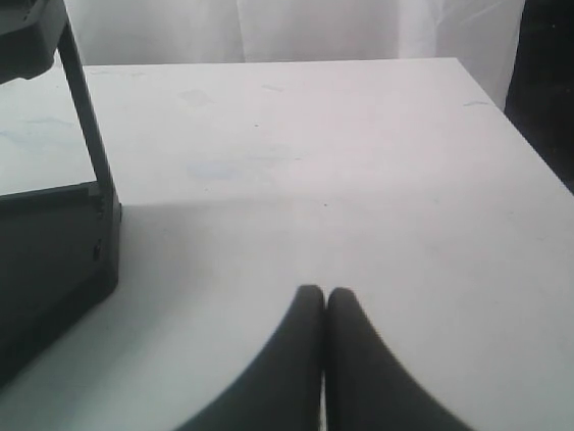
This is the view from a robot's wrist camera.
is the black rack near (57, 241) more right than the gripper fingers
no
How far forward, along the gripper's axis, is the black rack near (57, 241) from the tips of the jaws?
That'd be 23.6 cm.
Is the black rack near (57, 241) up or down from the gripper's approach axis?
It's down in the gripper's frame.
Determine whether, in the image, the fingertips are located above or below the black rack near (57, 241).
The fingertips appear below the black rack near (57, 241) in the image.
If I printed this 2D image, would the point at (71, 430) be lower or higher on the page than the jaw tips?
The point at (71, 430) is lower in the 2D image.
